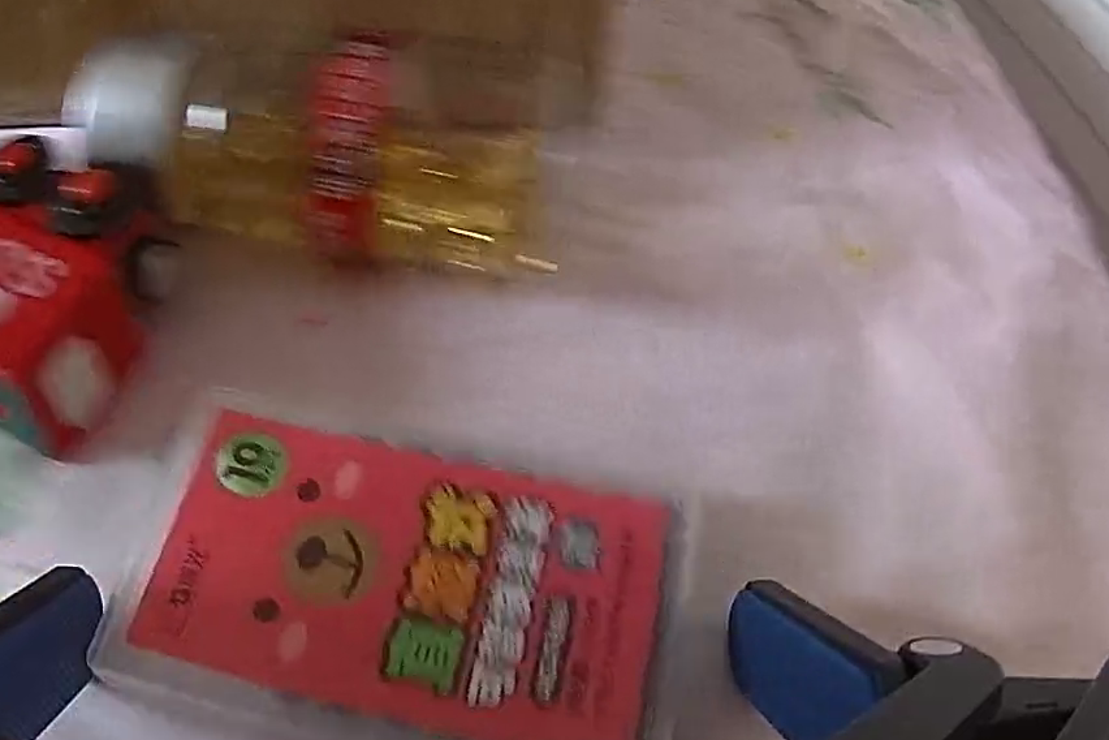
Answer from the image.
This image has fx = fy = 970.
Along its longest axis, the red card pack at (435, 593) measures 3.2 inches.
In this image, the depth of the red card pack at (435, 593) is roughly 6.0 inches.
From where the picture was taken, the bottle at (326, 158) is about 6.7 inches away.
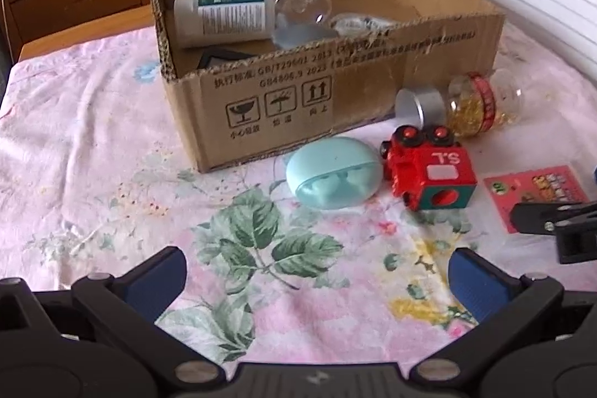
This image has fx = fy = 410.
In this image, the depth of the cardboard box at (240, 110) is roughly 9.5 inches.
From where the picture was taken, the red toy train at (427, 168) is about 9.4 inches away.
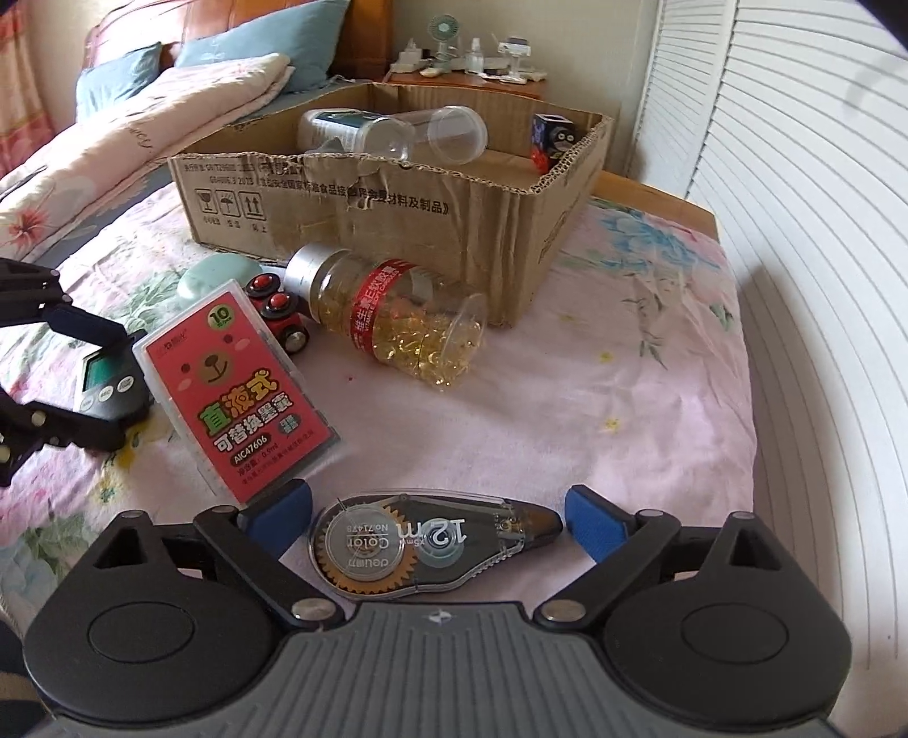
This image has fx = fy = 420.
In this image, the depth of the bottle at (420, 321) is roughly 6.6 inches.
